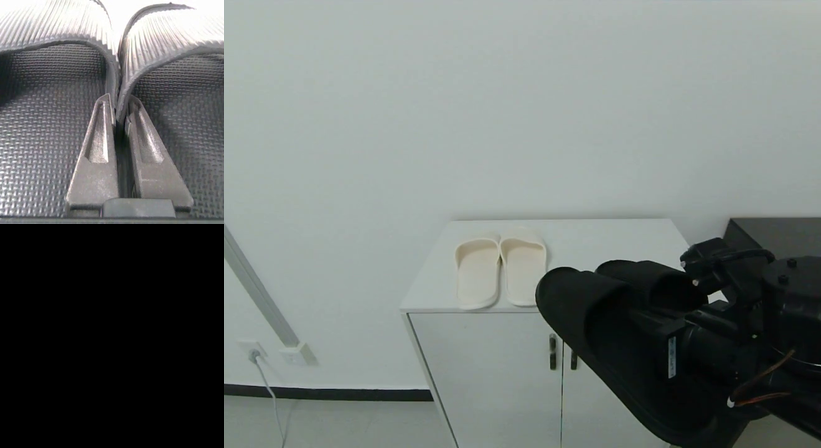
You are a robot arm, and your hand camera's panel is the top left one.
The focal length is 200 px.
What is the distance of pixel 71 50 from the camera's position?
5.18 inches

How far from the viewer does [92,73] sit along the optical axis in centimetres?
13.2

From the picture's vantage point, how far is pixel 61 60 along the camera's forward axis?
13.2 cm

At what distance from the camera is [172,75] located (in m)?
0.136

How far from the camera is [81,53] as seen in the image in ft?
0.436
